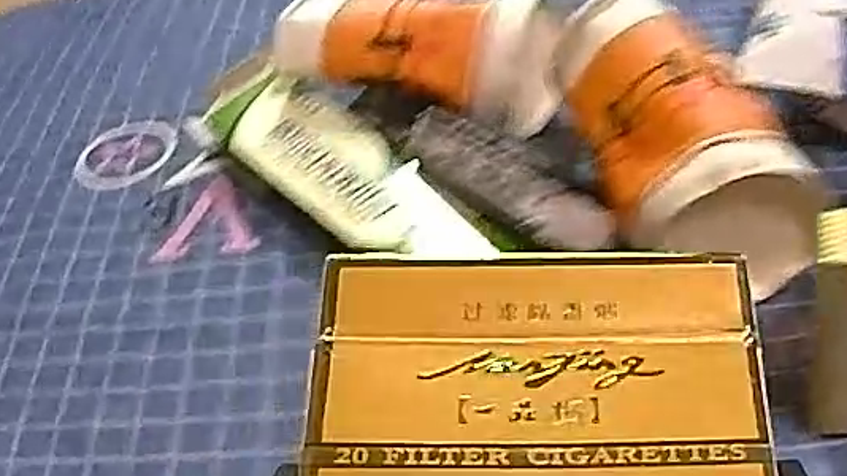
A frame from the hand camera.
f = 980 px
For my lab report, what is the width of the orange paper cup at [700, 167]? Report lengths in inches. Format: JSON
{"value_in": 2}
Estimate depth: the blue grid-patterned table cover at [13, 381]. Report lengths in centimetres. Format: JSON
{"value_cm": 26}
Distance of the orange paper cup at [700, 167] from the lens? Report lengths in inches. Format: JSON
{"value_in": 10}
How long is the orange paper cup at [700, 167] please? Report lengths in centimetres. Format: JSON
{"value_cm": 10}
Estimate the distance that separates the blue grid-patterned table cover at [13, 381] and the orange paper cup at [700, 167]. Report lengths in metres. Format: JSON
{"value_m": 0.21}
